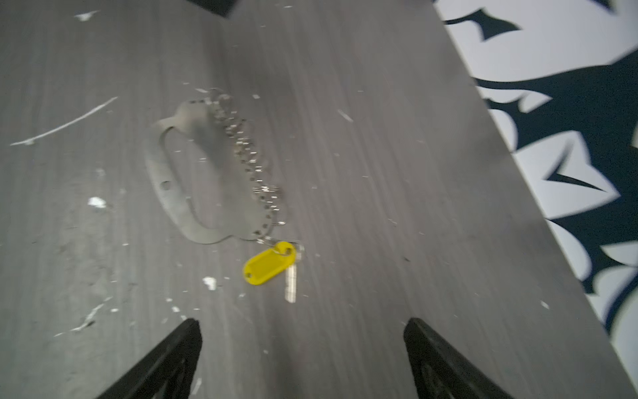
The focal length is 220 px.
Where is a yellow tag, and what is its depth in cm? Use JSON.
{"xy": [273, 261], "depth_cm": 20.2}
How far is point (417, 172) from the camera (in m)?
0.31
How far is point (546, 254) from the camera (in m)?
0.34
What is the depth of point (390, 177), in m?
0.29
